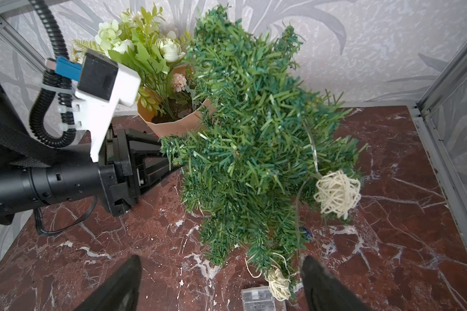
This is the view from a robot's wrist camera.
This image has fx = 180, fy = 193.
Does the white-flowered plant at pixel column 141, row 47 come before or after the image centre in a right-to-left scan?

After.

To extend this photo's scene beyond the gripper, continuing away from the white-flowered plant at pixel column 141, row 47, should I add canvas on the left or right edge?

Right.

